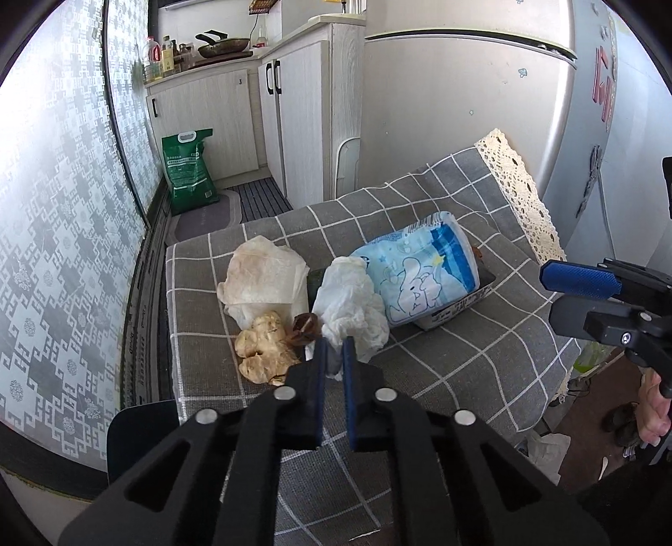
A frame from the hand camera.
When the surface at <340, 309> and the surface at <294, 203> are compared by camera distance, the farther is the surface at <294, 203>.
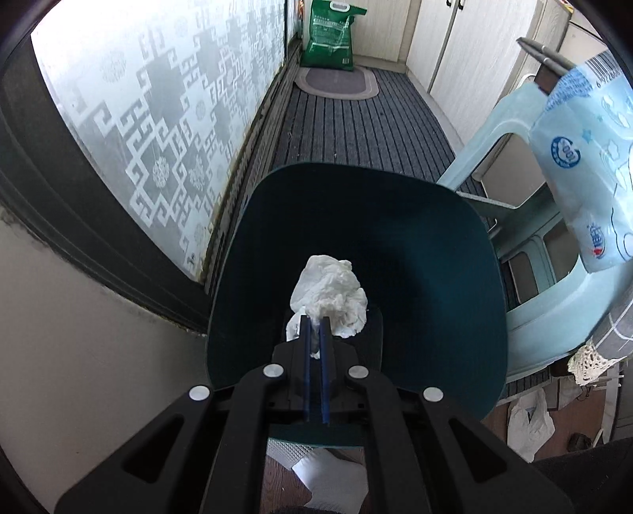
When the surface at <368, 357> and the surface at <503, 295> are compared by camera distance, the farther is the surface at <368, 357>.
